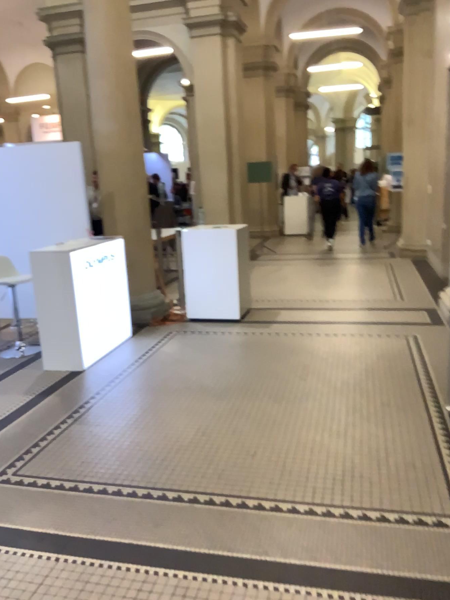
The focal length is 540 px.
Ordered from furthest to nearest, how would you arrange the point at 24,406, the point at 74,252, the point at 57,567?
the point at 74,252 > the point at 24,406 > the point at 57,567

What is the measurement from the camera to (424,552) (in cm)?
217

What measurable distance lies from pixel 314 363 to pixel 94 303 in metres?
1.95

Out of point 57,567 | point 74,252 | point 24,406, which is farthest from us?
point 74,252

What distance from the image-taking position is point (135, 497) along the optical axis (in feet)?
8.73

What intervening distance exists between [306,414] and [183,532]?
4.47 feet

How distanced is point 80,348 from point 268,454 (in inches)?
83.7

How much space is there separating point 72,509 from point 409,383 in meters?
2.46

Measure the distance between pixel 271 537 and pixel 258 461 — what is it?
0.64 meters

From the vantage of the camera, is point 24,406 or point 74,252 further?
point 74,252

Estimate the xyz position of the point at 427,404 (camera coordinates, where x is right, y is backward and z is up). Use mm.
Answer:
(1320, -3534, -679)

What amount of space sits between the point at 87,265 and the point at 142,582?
2999 millimetres

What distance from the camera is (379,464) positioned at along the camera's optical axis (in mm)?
2843

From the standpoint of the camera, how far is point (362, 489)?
2.62m

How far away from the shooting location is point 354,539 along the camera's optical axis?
227 cm

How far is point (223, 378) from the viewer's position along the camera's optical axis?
13.8 ft

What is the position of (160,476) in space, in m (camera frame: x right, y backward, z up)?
(-0.34, -2.83, -0.92)

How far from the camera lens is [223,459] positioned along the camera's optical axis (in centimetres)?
299

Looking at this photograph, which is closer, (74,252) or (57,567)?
(57,567)

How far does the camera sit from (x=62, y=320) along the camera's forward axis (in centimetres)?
446

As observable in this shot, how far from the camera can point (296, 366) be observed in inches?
172

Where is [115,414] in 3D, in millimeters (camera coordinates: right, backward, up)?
(-739, -3662, -768)
